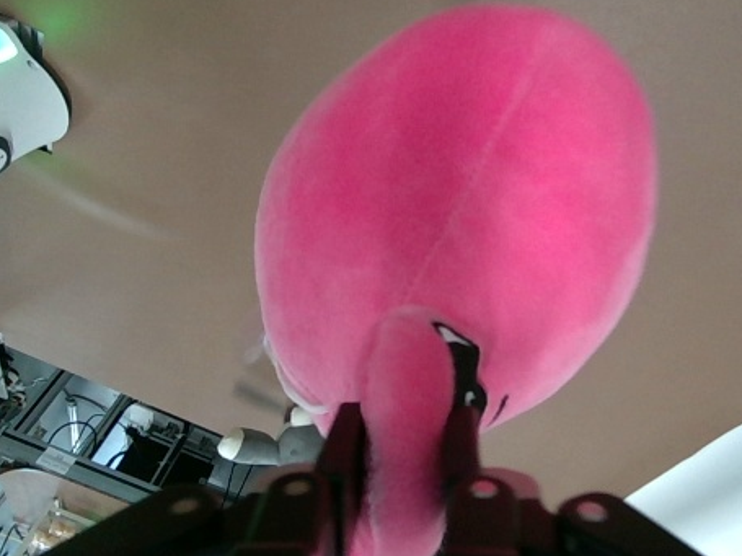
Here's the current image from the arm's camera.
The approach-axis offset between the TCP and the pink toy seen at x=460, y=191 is 1 in.
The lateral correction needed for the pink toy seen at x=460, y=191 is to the right.
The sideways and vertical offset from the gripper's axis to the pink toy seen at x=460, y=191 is 1 in to the right and 3 in up.
